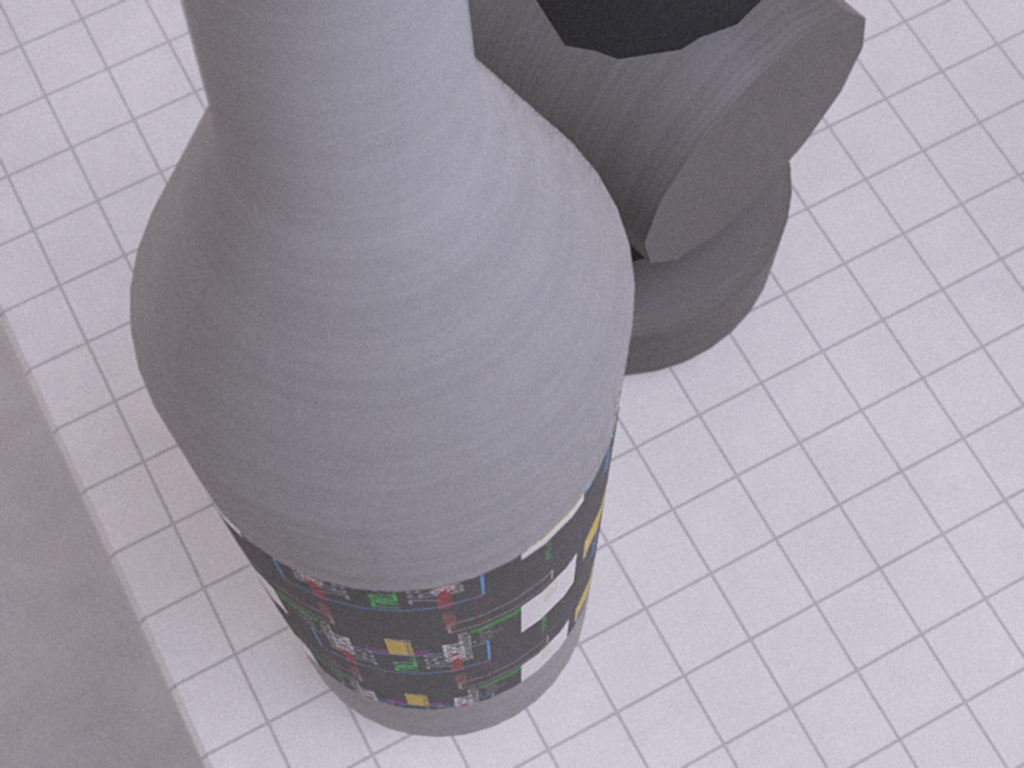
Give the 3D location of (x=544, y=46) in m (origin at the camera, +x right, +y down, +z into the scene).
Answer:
(0.007, -0.071, 0.335)

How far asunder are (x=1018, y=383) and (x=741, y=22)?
16.1cm

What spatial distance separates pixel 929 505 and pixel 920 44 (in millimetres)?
143

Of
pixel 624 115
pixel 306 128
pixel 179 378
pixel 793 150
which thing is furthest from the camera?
pixel 793 150

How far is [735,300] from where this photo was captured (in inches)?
16.18

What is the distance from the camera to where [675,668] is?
40.5cm

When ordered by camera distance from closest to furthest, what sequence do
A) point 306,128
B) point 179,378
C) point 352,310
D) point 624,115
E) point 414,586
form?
point 306,128
point 352,310
point 179,378
point 414,586
point 624,115

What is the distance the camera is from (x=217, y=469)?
228 millimetres

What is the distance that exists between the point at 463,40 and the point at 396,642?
151 millimetres

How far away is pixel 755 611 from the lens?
0.411 m

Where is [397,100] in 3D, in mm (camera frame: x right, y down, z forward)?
(-12, -30, 167)

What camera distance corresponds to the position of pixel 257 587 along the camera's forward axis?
0.414 m

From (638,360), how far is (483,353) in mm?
216

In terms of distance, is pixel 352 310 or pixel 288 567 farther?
pixel 288 567

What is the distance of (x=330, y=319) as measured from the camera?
0.648ft

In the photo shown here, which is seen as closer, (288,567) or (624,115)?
(288,567)

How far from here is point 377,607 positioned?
0.271m

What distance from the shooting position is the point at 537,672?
0.368m

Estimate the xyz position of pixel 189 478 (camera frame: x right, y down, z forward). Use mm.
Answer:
(-86, 25, 425)

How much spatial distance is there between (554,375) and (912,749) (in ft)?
0.725

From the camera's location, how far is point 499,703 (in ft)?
1.230

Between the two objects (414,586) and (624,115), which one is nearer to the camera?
(414,586)

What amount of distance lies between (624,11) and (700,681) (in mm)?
176
